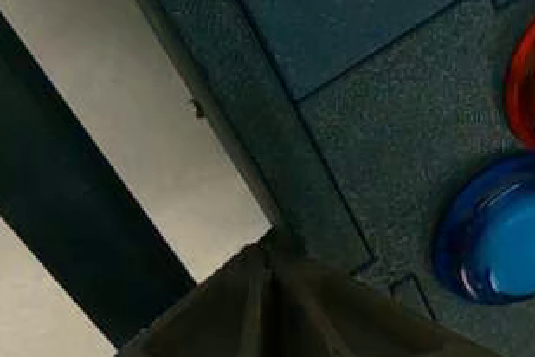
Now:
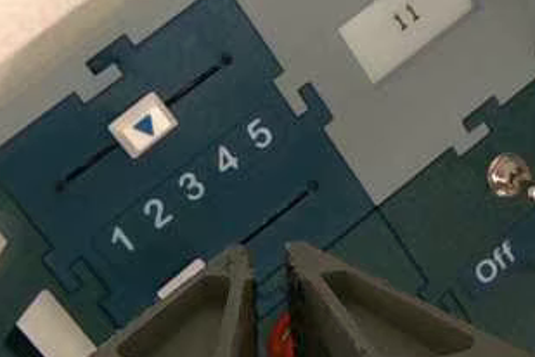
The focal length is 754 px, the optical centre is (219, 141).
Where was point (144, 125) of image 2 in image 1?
out of view
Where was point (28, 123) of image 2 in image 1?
out of view
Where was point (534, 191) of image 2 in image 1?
out of view
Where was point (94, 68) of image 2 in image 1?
out of view
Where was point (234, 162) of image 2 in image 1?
out of view
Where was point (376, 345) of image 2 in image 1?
on the gripper
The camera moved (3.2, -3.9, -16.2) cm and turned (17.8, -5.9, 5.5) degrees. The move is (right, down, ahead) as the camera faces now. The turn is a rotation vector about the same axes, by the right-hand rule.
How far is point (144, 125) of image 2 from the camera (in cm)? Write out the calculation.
In image 1: out of view, so can't triangulate
Depth by eye ≈ 25.0 cm
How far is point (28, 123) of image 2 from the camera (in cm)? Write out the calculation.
In image 1: out of view, so can't triangulate
Depth by eye ≈ 24.8 cm
